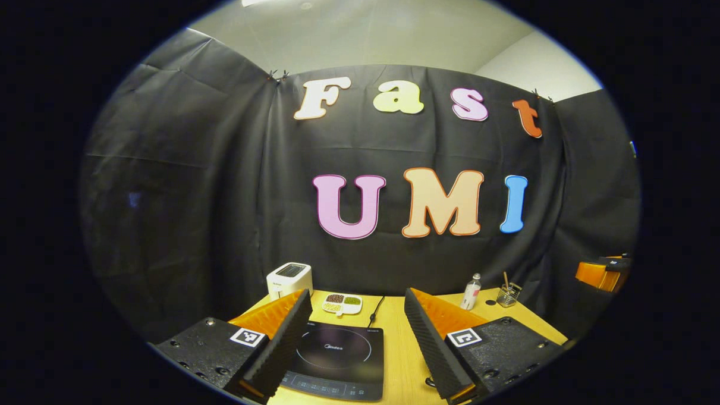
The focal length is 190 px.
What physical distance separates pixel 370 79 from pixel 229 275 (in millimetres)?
1314

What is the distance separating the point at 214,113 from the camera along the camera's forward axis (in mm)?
536

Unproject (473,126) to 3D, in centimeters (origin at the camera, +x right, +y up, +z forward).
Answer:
(51.3, 39.3, 68.6)

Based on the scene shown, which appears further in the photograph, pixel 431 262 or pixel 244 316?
pixel 431 262

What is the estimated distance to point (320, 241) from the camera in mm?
815

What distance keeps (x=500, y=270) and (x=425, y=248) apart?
1.440 ft

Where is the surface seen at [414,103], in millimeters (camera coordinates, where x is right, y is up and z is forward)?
(253, 522, 744)

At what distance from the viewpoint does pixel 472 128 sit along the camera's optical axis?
687 millimetres

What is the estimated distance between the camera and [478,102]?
2.232 ft

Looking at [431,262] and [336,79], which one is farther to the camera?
[336,79]

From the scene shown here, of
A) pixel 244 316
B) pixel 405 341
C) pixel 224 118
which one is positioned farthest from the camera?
pixel 224 118

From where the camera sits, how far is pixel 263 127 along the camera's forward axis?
2.867 feet

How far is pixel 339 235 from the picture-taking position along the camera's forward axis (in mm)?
796

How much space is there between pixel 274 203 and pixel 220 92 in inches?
26.59

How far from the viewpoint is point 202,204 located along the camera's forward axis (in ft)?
1.81

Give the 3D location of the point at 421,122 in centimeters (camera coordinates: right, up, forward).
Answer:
(26.8, 40.0, 73.5)

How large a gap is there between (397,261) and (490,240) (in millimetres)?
436

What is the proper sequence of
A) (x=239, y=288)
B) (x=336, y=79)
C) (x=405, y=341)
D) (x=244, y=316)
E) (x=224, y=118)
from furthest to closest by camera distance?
1. (x=336, y=79)
2. (x=239, y=288)
3. (x=224, y=118)
4. (x=405, y=341)
5. (x=244, y=316)

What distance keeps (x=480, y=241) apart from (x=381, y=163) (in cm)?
56.9

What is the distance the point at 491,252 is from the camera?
0.68 meters

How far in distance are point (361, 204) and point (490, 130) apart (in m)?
0.72

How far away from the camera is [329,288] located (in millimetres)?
802

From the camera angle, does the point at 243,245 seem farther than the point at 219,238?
Yes
